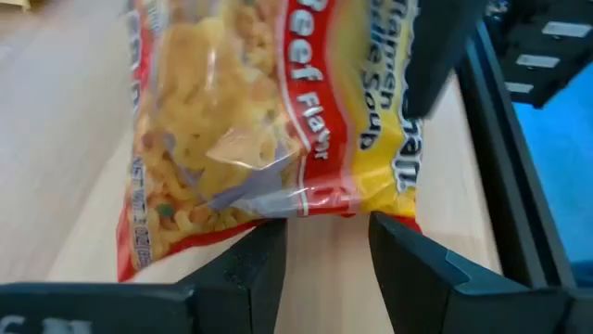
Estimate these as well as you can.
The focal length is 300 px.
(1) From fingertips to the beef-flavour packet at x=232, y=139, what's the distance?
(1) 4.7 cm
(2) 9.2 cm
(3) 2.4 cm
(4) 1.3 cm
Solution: 1
